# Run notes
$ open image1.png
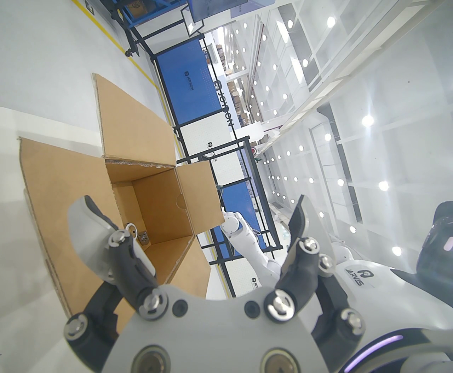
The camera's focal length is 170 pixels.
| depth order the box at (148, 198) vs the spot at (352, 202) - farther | spot at (352, 202) |
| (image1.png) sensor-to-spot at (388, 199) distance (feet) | 11 |
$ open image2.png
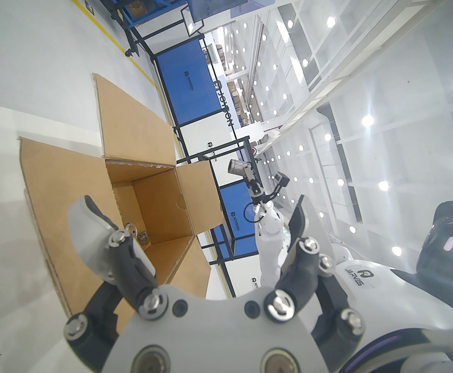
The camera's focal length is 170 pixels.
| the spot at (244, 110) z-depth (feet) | 20 |
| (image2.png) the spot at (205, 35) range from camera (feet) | 11 |
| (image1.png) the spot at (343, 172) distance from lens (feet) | 14 |
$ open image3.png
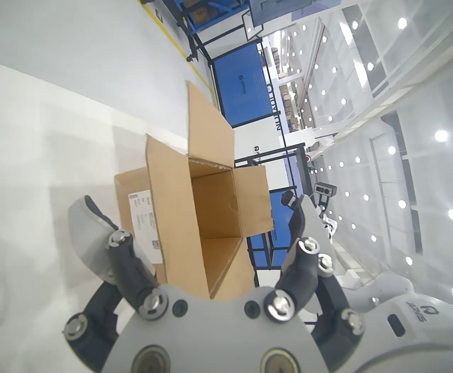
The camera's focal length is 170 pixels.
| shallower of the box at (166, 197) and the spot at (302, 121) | box at (166, 197) |
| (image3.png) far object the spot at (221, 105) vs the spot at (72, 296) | spot at (221, 105) |
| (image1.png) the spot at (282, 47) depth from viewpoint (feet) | 14 |
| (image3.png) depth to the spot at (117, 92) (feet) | 4 |
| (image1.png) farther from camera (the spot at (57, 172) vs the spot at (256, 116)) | spot at (256, 116) |
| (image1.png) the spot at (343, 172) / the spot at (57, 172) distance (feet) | 18 |
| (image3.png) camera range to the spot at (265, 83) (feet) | 10 |
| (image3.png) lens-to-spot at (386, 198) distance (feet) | 13 |
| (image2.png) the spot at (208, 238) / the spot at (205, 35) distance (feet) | 14 |
